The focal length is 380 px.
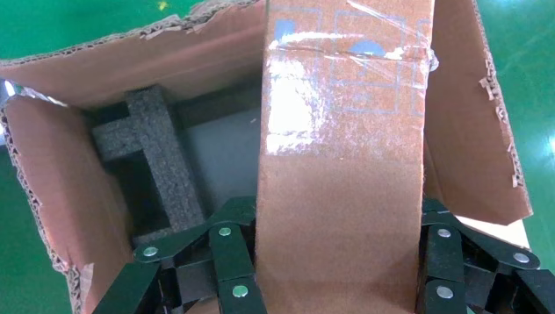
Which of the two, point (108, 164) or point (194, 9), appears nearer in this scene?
point (194, 9)

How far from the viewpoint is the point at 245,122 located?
1.821 feet

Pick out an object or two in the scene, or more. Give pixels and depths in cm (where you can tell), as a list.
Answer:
- carton (69, 188): 36.1 cm
- box (345, 180)

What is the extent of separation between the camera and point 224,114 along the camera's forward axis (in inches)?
21.86

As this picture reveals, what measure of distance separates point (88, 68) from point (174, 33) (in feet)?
0.28

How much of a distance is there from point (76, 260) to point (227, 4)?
235mm

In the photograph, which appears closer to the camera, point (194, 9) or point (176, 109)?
point (194, 9)

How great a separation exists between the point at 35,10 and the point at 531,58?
0.72m

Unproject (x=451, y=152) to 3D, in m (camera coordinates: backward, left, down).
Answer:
(-0.422, -0.199, -0.006)

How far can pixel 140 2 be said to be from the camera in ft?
1.74

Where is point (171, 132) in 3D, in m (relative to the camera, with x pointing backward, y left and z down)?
(-0.452, 0.120, -0.028)

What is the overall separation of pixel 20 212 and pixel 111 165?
0.16m

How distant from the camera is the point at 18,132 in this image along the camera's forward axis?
0.32 meters

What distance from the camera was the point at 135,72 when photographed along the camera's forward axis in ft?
1.25

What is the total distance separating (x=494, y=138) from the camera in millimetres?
344

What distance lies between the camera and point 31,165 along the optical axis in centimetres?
31.3

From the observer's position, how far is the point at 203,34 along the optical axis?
1.098 feet
